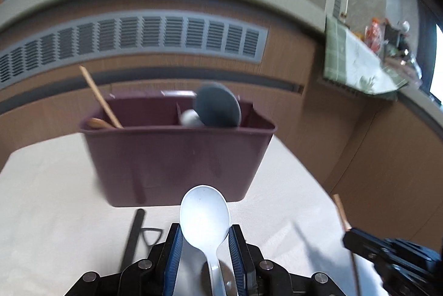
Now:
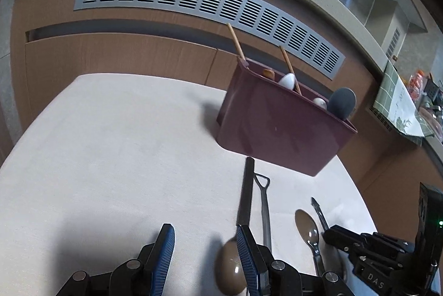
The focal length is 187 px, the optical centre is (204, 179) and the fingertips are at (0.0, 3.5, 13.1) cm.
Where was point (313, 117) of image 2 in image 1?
[185, 142]
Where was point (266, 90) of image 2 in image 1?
[103, 142]
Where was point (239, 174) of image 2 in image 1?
[123, 236]
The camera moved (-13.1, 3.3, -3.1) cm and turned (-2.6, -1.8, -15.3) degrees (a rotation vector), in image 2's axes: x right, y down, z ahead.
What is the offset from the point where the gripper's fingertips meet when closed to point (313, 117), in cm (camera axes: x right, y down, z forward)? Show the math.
In image 1: (185, 142)
Lens distortion: too large to triangulate
Depth ≈ 18.4 cm
Right of the camera ≈ 12.8 cm
Down from the camera ≈ -7.3 cm
Offset = (right, down, depth) - fingertips = (12.8, -7.3, 18.4) - (0.0, 3.5, 13.1) = (12.8, -10.8, 5.3) cm
Between the fingers? no
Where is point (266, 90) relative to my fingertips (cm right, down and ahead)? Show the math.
In image 1: (103, 142)
Lens distortion: too large to triangulate
Depth ≈ 16.8 cm
Right of the camera ≈ 6.4 cm
Down from the camera ≈ -9.1 cm
Offset = (right, down, depth) - fingertips = (6.4, -9.1, 16.8) - (0.0, 3.5, 13.1) = (6.4, -12.6, 3.7) cm
Between the fingers? no
